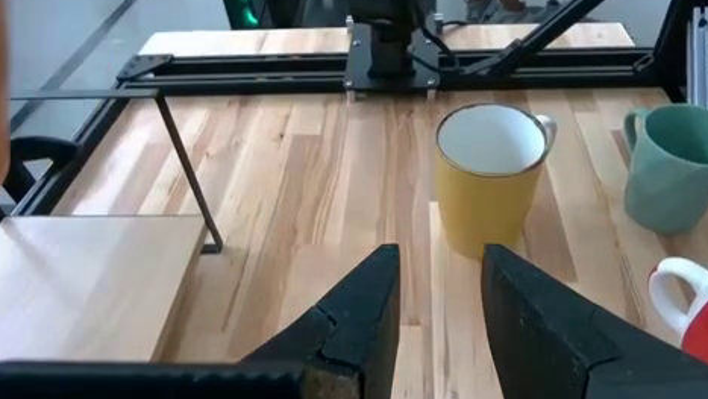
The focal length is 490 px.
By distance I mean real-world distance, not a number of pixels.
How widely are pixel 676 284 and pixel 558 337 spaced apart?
17.28 inches

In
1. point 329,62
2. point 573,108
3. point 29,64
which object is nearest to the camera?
point 573,108

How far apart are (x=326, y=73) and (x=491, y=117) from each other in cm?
32.3

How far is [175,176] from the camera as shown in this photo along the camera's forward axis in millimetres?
584

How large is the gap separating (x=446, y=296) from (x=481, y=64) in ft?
1.14

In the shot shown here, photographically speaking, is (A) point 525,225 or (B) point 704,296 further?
(A) point 525,225

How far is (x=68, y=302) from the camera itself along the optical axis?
1.367 feet

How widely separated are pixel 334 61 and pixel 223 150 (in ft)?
0.69

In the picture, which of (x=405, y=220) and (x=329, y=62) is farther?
(x=329, y=62)

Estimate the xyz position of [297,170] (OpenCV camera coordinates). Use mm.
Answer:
(-63, -33, 572)

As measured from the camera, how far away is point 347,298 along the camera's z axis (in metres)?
0.08

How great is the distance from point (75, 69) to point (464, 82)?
8.594ft

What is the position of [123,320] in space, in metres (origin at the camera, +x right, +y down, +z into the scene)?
(-0.176, 0.093, 0.399)

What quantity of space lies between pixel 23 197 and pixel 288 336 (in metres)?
0.61

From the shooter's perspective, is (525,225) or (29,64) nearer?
(525,225)

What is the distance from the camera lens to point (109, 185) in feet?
1.92

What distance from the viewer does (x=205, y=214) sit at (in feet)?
1.52

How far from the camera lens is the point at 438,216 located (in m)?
0.50

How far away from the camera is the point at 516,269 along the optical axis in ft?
0.29

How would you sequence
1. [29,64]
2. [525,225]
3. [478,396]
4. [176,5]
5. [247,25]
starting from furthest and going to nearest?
[176,5] → [29,64] → [247,25] → [525,225] → [478,396]

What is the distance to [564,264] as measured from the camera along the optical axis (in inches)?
17.44

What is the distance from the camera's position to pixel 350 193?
1.762 ft

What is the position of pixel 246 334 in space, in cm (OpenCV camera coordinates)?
(-9.0, 11.4, 43.2)
